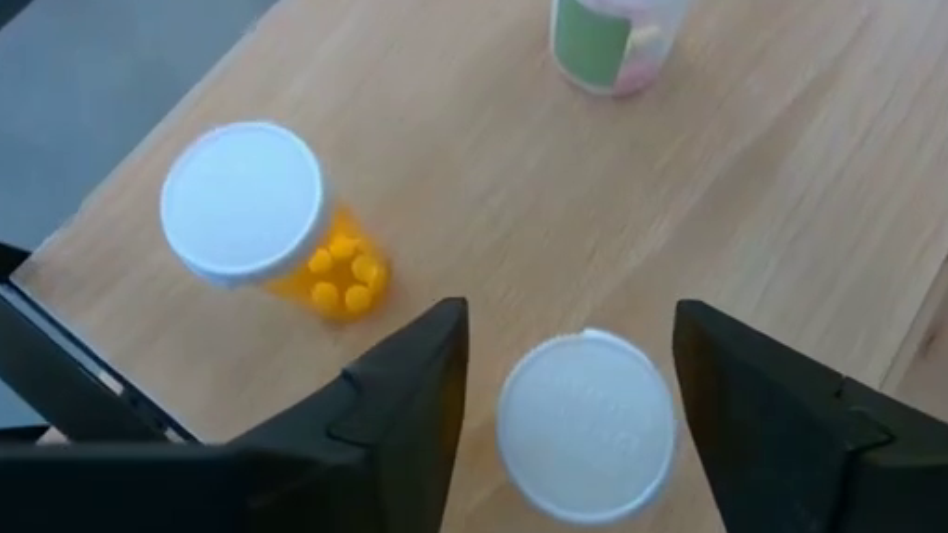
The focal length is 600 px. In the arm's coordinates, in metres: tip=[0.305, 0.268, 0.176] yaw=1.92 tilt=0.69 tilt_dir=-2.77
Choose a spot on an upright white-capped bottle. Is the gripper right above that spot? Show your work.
Upright white-capped bottle: pixel (584, 424)
Spot straight below the gripper: (573, 356)
Error right in the image ≈ -0.002 m
Error up in the image ≈ -0.017 m
Image right, in the arm's axes = (cos(yaw), sin(yaw)) = (cos(1.92), sin(1.92)) = (-0.342, 0.940)
Image up, in the arm's axes = (-sin(yaw), cos(yaw)) = (-0.940, -0.342)
Move = error right * image right + error up * image up = -0.002 * (-0.342, 0.940) + (-0.017) * (-0.940, -0.342) = (0.017, 0.004) m
New position = tip + move = (0.305, 0.268) + (0.017, 0.004) = (0.322, 0.272) m
Distance to move = sqrt(0.017^2 + 0.004^2) = 0.017 m
Lined up (within 0.02 m)? 0.017 < 0.02, so yes
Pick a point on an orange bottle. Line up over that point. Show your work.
Orange bottle: pixel (263, 225)
Spot straight below the gripper: (573, 356)
Error right in the image ≈ -0.051 m
Error up in the image ≈ 0.012 m
Image right, in the arm's axes = (cos(yaw), sin(yaw)) = (cos(1.92), sin(1.92)) = (-0.342, 0.940)
Image up, in the arm's axes = (-sin(yaw), cos(yaw)) = (-0.940, -0.342)
Move = error right * image right + error up * image up = -0.051 * (-0.342, 0.940) + 0.012 * (-0.940, -0.342) = (0.006, -0.052) m
New position = tip + move = (0.305, 0.268) + (0.006, -0.052) = (0.311, 0.216) m
Distance to move = sqrt(0.006^2 + (-0.052)^2) = 0.052 m
Lined up to begin with (within 0.02 m)? 0.052 >= 0.02, so no
